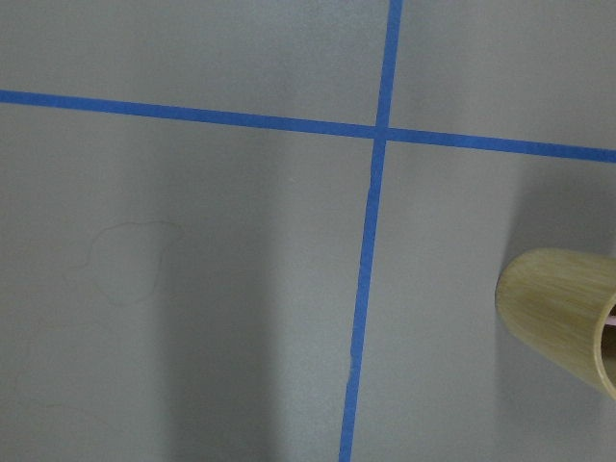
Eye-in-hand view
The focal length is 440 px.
The image puts the spot at pixel [220, 245] at a depth of 36 cm.
In the real scene, the spot at pixel [479, 72] and the spot at pixel [449, 423] are separated by 28 cm, point to point.
The distance between the lens and the spot at pixel [472, 309] is 36 cm.
The image puts the spot at pixel [141, 229] at a depth of 36 cm.
The depth at the spot at pixel [24, 179] is 36 cm.
As far as I can tell, the spot at pixel [435, 295] is 36 cm from the camera.
